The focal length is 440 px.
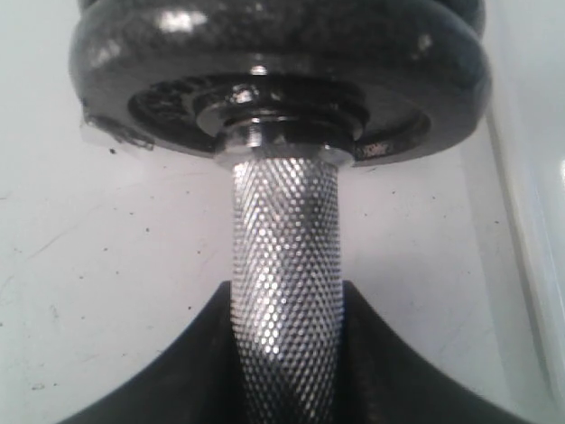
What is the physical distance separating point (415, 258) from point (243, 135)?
0.122 metres

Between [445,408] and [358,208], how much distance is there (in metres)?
0.118

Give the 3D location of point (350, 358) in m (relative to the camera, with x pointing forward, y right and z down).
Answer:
(0.083, 0.012, 0.027)

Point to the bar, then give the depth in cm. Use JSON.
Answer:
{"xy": [287, 258], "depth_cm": 8.5}

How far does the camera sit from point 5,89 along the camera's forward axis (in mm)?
145

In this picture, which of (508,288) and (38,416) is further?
(508,288)

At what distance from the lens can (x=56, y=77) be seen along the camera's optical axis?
15.1 cm

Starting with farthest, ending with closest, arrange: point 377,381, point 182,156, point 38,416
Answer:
point 182,156 → point 38,416 → point 377,381

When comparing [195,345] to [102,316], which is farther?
[102,316]

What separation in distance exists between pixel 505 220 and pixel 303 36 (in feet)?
0.566

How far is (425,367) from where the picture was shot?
75 mm

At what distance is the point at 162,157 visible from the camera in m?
0.157

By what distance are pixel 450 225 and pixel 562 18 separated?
13.8cm

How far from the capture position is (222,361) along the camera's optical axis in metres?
0.082

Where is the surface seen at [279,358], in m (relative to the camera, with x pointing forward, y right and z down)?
(0.084, -0.001, 0.027)

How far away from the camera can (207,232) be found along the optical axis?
0.519 feet

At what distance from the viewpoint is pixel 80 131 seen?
150 mm

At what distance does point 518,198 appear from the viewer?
20.3 centimetres

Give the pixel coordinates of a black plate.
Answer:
(282, 59)
